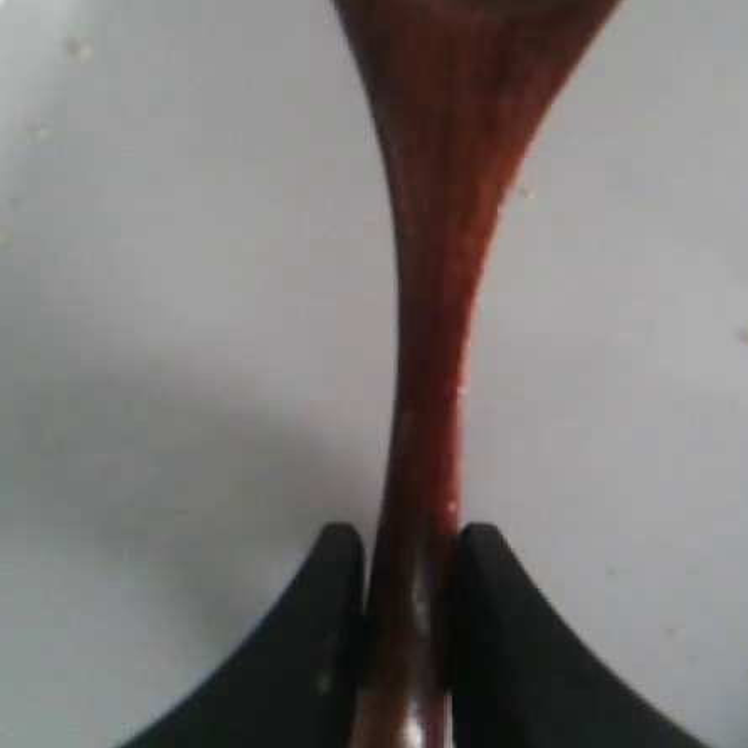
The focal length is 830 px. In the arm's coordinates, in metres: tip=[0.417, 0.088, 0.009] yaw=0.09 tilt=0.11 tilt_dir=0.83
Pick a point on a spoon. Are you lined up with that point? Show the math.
Spoon: at (463, 73)
Where the gripper would land: (409, 584)
Offset right in the image ~ 0.002 m
Offset up in the image ~ 0.069 m
Image right, in the arm's axes = (cos(yaw), sin(yaw)) = (cos(0.09), sin(0.09)) = (0.996, 0.090)
Image up, in the arm's axes = (-sin(yaw), cos(yaw)) = (-0.090, 0.996)
Move = offset right * image right + offset up * image up = 0.002 * (0.996, 0.090) + 0.069 * (-0.090, 0.996) = (-0.004, 0.069) m
New position = tip + move = (0.417, 0.088) + (-0.004, 0.069) = (0.413, 0.157) m
Distance to move = sqrt((-0.004)**2 + 0.069**2) = 0.069 m
Lined up (within 0.02 m)? 0.069 >= 0.02, so no
